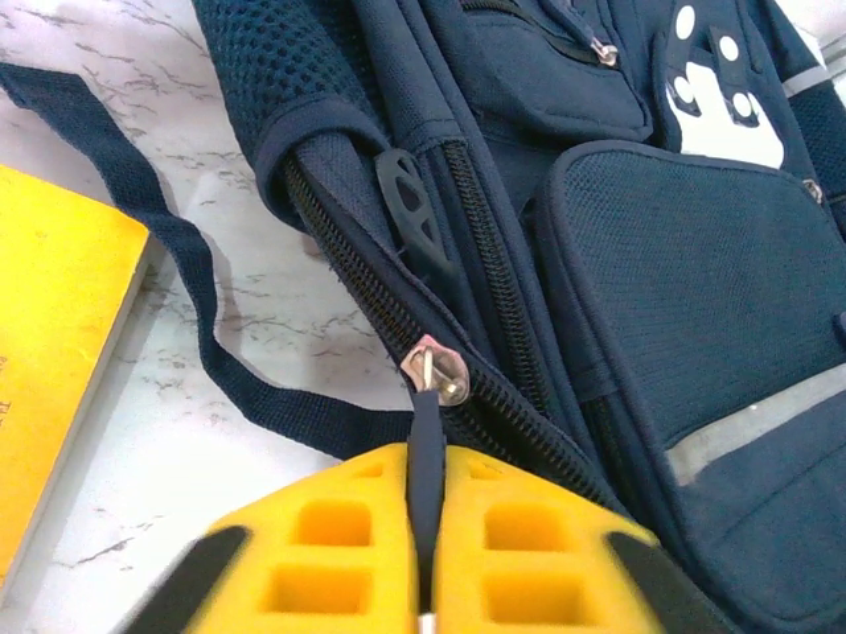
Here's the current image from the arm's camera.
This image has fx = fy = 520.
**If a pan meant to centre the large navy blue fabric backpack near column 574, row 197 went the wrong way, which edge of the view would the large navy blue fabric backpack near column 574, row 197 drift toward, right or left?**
right

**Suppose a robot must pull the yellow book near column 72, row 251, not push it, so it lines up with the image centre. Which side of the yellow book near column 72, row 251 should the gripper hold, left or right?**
right

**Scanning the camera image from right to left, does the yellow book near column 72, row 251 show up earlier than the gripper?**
no

